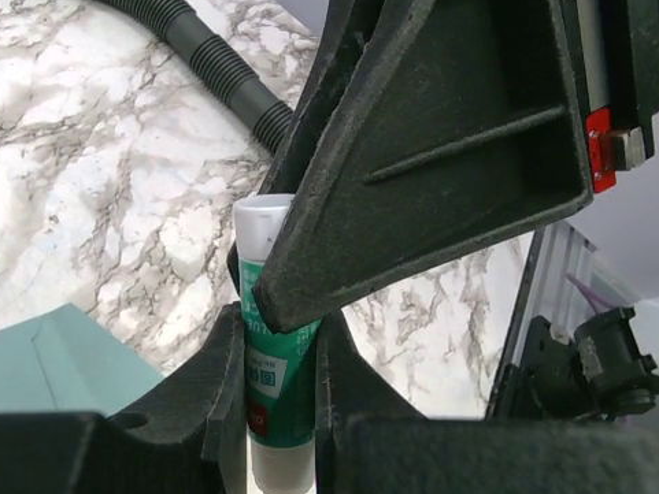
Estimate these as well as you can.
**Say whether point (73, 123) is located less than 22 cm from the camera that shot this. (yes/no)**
No.

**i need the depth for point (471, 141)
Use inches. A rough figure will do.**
Roughly 5 in.

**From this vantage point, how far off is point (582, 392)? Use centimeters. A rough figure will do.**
Roughly 52 cm.

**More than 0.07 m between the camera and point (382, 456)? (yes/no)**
No.

